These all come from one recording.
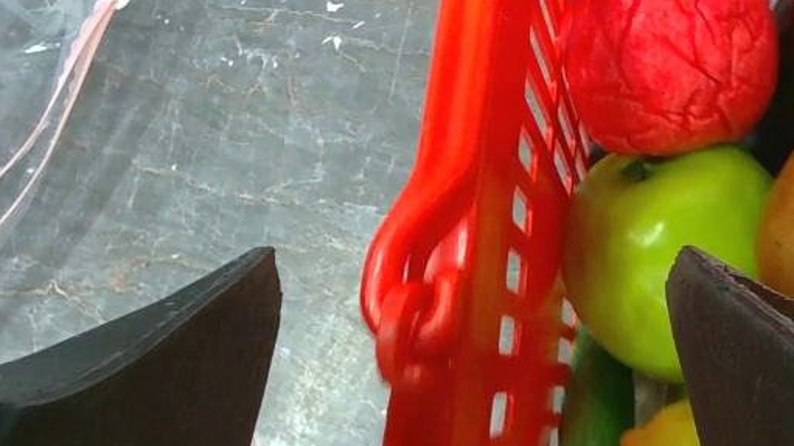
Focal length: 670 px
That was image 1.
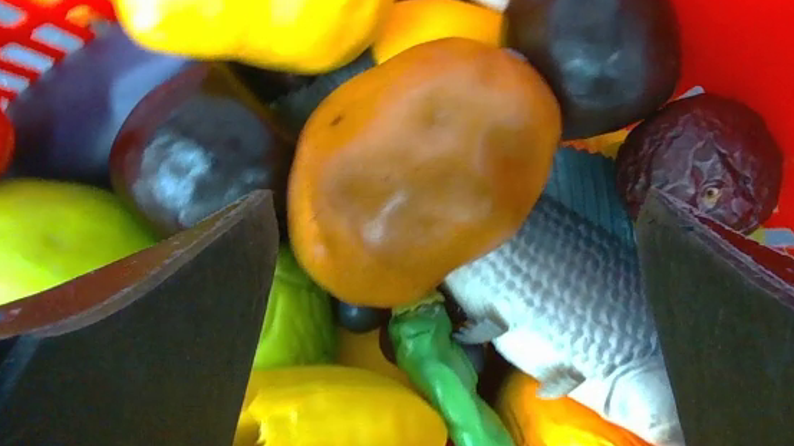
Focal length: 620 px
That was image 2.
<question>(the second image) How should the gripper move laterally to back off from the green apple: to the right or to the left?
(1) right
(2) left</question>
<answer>(1)</answer>
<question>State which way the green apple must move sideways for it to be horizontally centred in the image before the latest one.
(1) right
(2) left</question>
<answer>(2)</answer>
